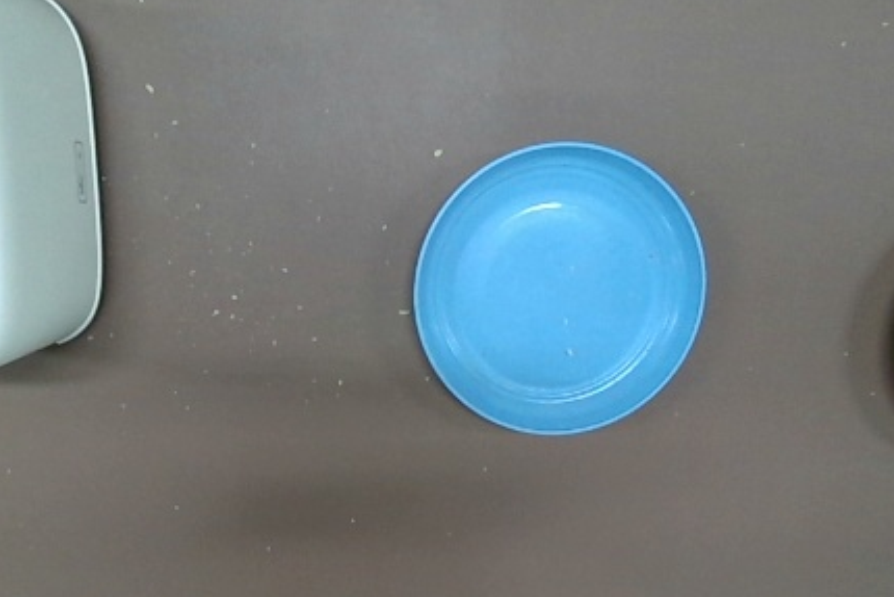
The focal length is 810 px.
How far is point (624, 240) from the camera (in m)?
0.552
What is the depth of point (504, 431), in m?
0.594
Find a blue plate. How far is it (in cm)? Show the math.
Pixel: (560, 273)
Edge pixels: (559, 144), (559, 433)
Size in pixels = 433 - 144 = 289 px
Actual size ≈ 19.8 cm
Depth = focal length × actual size / size in pixels = 810 × 19.8 / 289 = 55.5 cm
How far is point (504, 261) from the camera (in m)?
0.556
